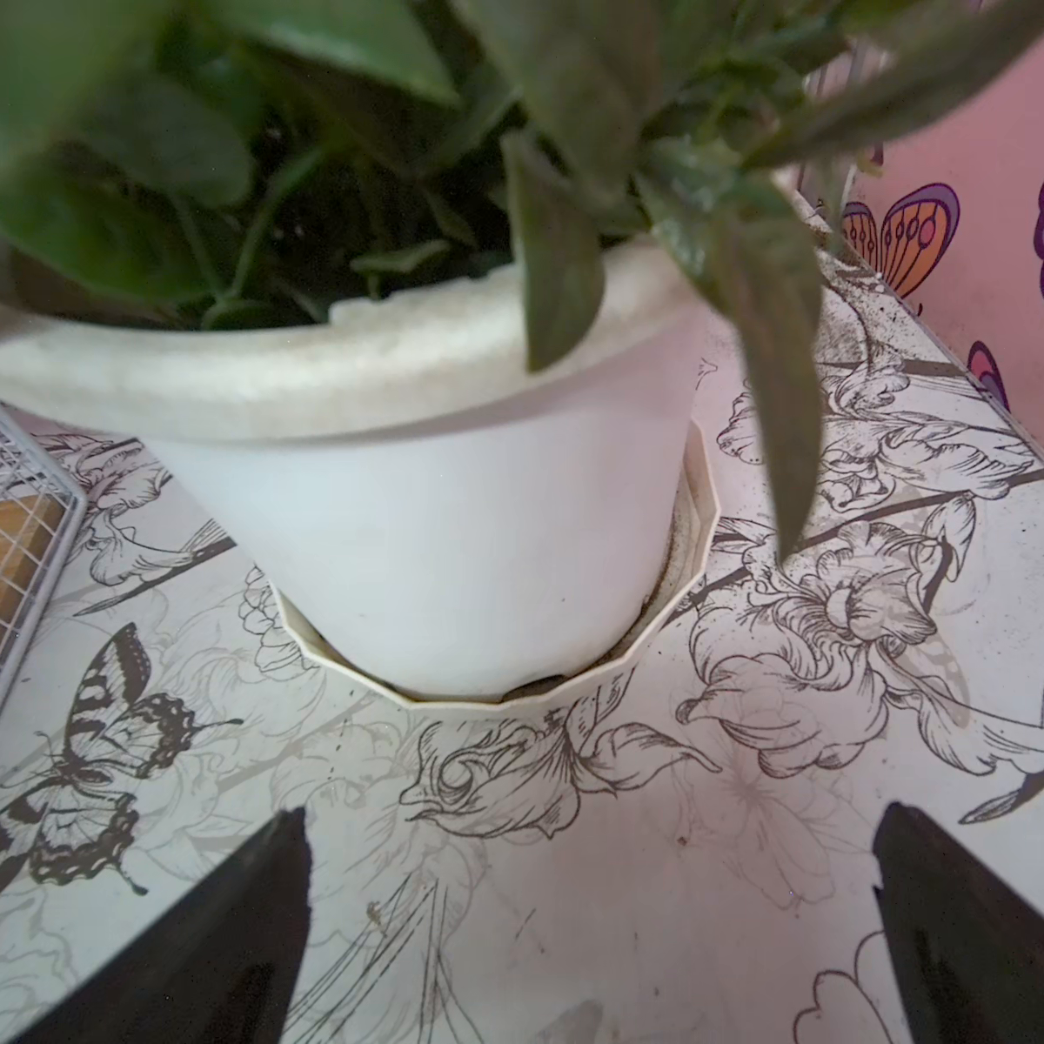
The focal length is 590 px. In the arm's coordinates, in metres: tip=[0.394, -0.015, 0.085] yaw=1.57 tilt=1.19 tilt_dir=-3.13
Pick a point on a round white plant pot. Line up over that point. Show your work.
Round white plant pot: at (423, 505)
Spot straight below the gripper: (601, 931)
Gap right in the picture: about -0.029 m
Gap up in the picture: about 0.042 m
Picture right, in the arm's axes = (cos(yaw), sin(yaw)) = (cos(1.57), sin(1.57)) = (0.001, 1.000)
Picture up, in the arm's axes = (-sin(yaw), cos(yaw)) = (-1.000, 0.001)
Move = gap right * picture right + gap up * picture up = -0.029 * (0.001, 1.000) + 0.042 * (-1.000, 0.001) = (-0.042, -0.029) m
New position = tip + move = (0.394, -0.015) + (-0.042, -0.029) = (0.352, -0.044) m
Length of the move = sqrt((-0.042)^2 + (-0.029)^2) = 0.051 m
Lined up to begin with (within 0.02 m)? 0.051 >= 0.02, so no
